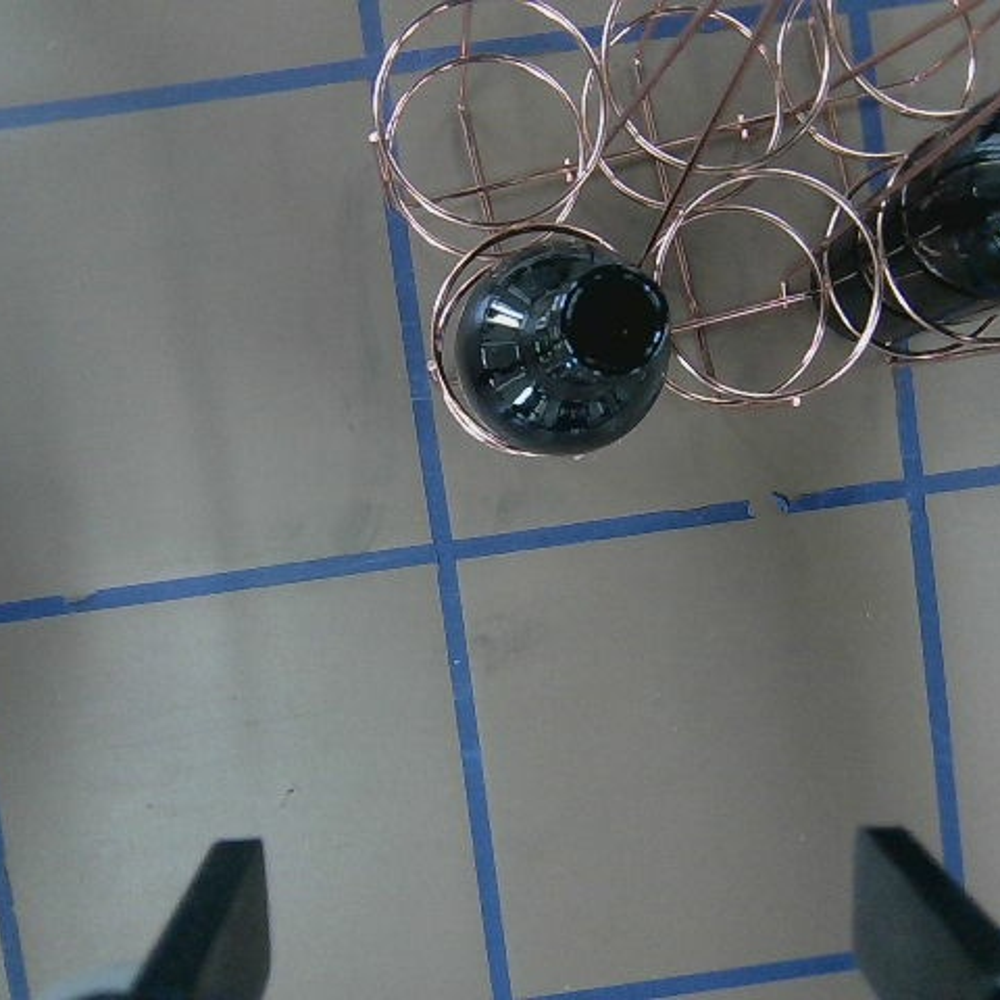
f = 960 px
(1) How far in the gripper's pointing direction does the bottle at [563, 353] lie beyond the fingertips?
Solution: 8 cm
